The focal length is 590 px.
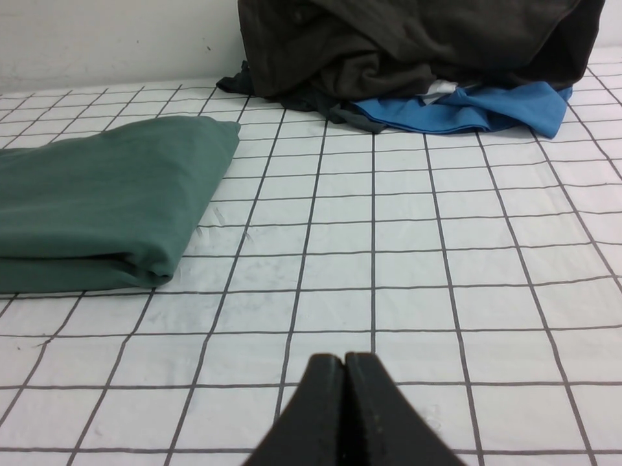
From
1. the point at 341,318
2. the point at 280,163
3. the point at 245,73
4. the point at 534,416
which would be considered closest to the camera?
the point at 534,416

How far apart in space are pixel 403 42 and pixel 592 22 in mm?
168

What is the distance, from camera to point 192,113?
0.641 meters

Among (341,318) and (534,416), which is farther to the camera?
(341,318)

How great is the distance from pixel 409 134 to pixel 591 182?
16.7 centimetres

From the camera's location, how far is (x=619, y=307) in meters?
0.320

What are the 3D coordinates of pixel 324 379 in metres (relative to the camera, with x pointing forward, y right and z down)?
(0.100, 0.002, 0.025)

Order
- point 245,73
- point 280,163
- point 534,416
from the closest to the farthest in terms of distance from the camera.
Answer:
point 534,416, point 280,163, point 245,73

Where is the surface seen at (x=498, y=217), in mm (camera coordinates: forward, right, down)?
(409, 131, -11)

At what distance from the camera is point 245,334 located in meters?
0.338

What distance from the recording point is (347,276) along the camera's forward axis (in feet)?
1.222

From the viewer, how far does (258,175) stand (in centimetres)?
50.5

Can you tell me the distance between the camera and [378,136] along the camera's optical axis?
1.780 feet

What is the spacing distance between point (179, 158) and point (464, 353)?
0.872ft

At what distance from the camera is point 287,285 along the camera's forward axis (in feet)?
1.222

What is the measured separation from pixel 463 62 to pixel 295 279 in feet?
1.012

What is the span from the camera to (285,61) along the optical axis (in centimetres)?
62.2

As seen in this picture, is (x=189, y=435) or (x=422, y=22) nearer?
(x=189, y=435)

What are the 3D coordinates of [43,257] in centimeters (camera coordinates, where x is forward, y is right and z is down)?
(39.3, -17.6, 1.7)

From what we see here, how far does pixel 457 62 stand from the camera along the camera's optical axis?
56.1 cm

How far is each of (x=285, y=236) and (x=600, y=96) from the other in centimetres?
35.5

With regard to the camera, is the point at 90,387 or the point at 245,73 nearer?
the point at 90,387

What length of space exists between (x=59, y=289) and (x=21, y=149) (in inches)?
9.04
